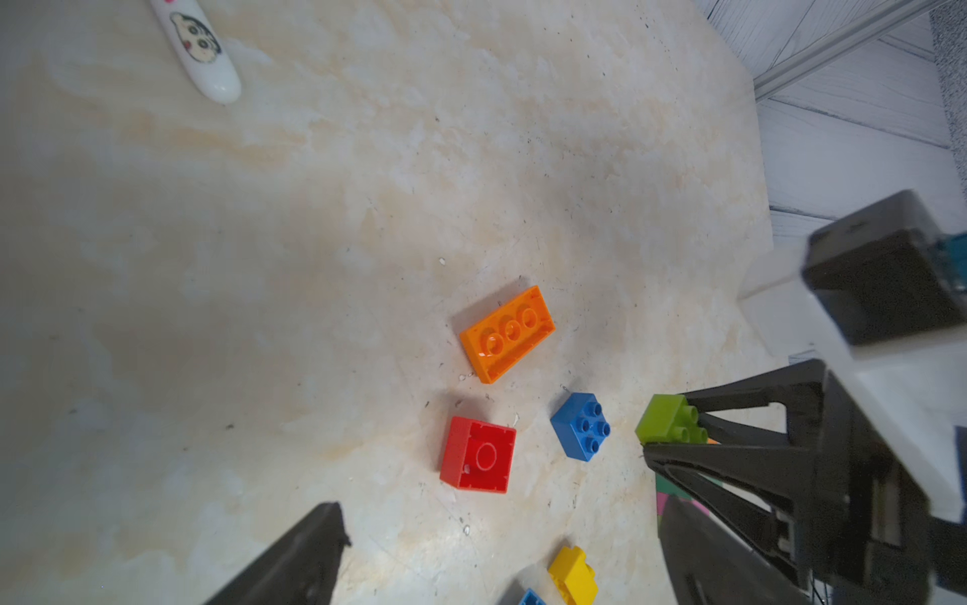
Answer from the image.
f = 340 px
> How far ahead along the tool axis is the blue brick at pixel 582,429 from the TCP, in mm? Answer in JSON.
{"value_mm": 103}
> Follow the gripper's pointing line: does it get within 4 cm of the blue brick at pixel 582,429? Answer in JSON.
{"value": false}
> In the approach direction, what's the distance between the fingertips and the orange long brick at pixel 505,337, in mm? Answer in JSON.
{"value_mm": 114}
